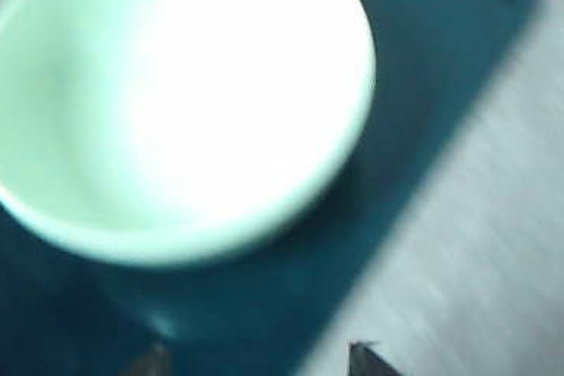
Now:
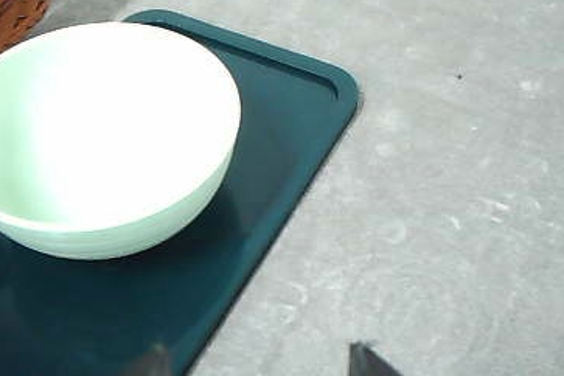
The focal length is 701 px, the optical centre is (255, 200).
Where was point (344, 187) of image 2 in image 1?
[507, 141]
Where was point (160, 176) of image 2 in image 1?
[255, 127]
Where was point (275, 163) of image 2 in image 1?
[412, 105]
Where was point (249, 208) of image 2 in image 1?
[372, 175]
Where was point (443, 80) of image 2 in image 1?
out of view
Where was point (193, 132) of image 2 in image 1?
[299, 73]
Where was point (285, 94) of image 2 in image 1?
out of view
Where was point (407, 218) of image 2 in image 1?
out of view
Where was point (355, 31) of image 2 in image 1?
out of view
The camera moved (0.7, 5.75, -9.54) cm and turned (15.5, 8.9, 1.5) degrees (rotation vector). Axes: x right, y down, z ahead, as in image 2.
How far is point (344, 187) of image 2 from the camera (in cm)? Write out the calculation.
In image 1: (507, 141)
Lens distortion: small
Corrected for the turn = (507, 141) rotated by (-15.5, -8.9, -1.5) degrees = (392, 326)
Parallax in y = 326 − 187 = 139 px
Pixels from centre = 326 − 200 = 126 px
Depth = (focal length × move down − pixels from centre × move ahead) ÷ parallax = (701 × 5.75 − 126 × (-9.54)) ÷ 139 = (4030.75 − (-1202.04)) ÷ 139 = 5232.79 ÷ 139 = 37.6 cm
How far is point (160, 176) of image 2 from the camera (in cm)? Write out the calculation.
In image 1: (255, 127)
Lens distortion: small
Corrected for the turn = (255, 127) rotated by (-15.5, -8.9, -1.5) degrees = (145, 320)
Parallax in y = 320 − 176 = 144 px
Pixels from centre = 320 − 200 = 120 px
Depth = (focal length × move down − pixels from centre × move ahead) ÷ parallax = (701 × 5.75 − 120 × (-9.54)) ÷ 144 = (4030.75 − (-1144.8)) ÷ 144 = 5175.55 ÷ 144 = 35.9 cm
